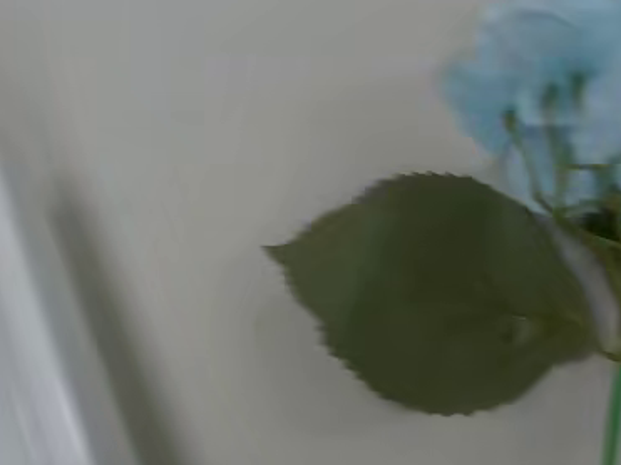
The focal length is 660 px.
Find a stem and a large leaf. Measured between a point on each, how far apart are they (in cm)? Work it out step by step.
Stem: at (613, 429), depth ≈ 21.8 cm
Large leaf: at (417, 291), depth ≈ 23.9 cm
Gap across the image ≈ 7.8 cm
Depth gap = 23.9 − 21.8 = 2.1 cm
Distance = √(gap across the image² + depth gap²) = √(7.8² + 2.1²) = 8.1 cm
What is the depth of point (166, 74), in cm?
29.8
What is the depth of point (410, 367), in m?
0.233
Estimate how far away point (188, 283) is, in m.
0.262
